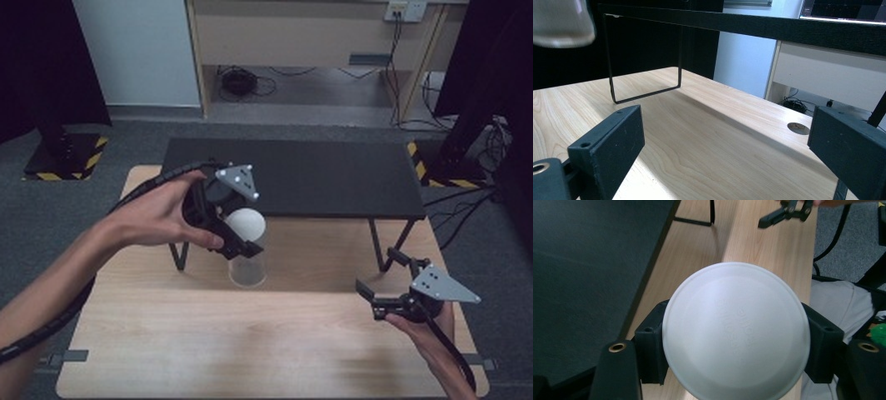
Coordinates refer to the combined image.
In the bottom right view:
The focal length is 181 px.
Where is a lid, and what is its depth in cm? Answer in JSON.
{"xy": [737, 330], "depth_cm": 7.9}
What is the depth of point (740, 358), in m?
0.076
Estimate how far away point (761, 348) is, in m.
0.077
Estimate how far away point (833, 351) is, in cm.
7.3
